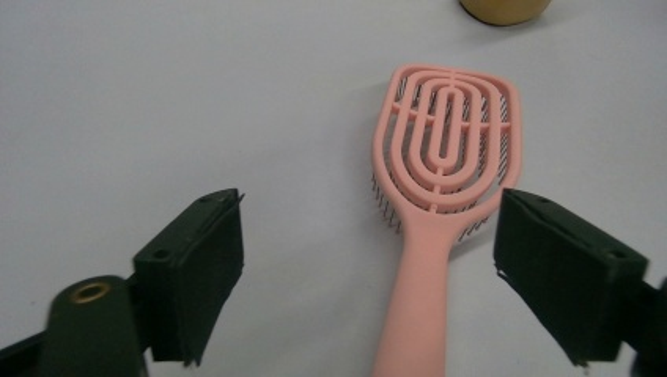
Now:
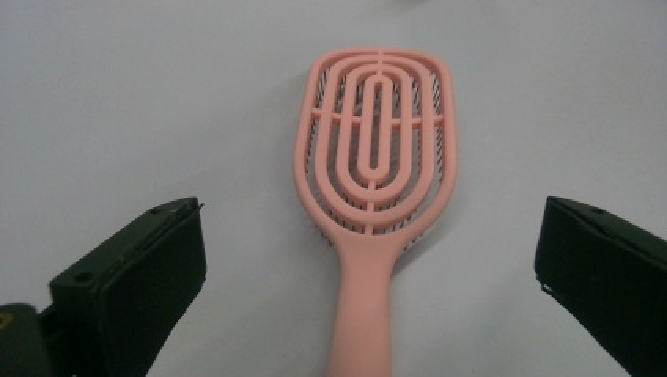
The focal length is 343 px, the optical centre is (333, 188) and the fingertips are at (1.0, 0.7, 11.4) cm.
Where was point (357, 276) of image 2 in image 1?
[420, 245]
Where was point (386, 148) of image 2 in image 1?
[455, 144]
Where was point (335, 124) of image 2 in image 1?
[411, 120]
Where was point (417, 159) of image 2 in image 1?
[482, 157]
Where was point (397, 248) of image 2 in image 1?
[457, 229]
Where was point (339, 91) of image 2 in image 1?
[415, 95]
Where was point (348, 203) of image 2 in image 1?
[417, 183]
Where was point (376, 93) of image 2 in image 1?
[448, 101]
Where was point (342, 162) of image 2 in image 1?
[415, 149]
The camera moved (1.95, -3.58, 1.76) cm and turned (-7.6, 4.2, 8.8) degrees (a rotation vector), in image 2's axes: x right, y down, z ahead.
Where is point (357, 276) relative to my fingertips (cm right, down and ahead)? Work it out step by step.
Same point in image 1: (420, 245)
Lens distortion: small
With the camera's turn undone = (420, 245) rotated by (7.6, -4.2, -8.8) degrees = (397, 187)
Parallax in y = 187 - 276 = -89 px
Pixels from centre = 187 - 188 = -1 px
Depth = (focal length * move down - pixels from centre * move ahead) / parallax = (343 * (-3.58) - (-1) * 1.76) / (-89) = (-1227.94 - (-1.76)) / (-89) = -1226.18 / (-89) = 13.8 cm
Right of the camera = (x - centre x) * depth / focal length = (357 - 333) * 13.8 / 343 = 1.0 cm
Down from the camera = (y - centre y) * depth / focal length = (276 - 188) * 13.8 / 343 = 3.5 cm
From the fingertips = (right, down, depth) - fingertips = (1.0, 3.5, 13.8) - (1.0, 0.7, 11.4) = (0.0, 2.8, 2.4) cm
Would the fingertips close on that exact spot? no
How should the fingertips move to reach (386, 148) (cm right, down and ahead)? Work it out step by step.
Same point in image 1: (455, 144)
Lens distortion: small
With the camera's turn undone = (455, 144) rotated by (7.6, -4.2, -8.8) degrees = (419, 82)
Parallax in y = 82 - 148 = -66 px
Pixels from centre = 82 - 188 = -106 px
Depth = (focal length * move down - pixels from centre * move ahead) / parallax = (343 * (-3.58) - (-106) * 1.76) / (-66) = (-1227.94 - (-186.56)) / (-66) = -1041.38 / (-66) = 15.8 cm
Right of the camera = (x - centre x) * depth / focal length = (386 - 333) * 15.8 / 343 = 2.4 cm
Down from the camera = (y - centre y) * depth / focal length = (148 - 188) * 15.8 / 343 = -1.8 cm
From the fingertips = (right, down, depth) - fingertips = (2.4, -1.8, 15.8) - (1.0, 0.7, 11.4) = (1.4, -2.5, 4.4) cm
Would the fingertips close on that exact spot? no
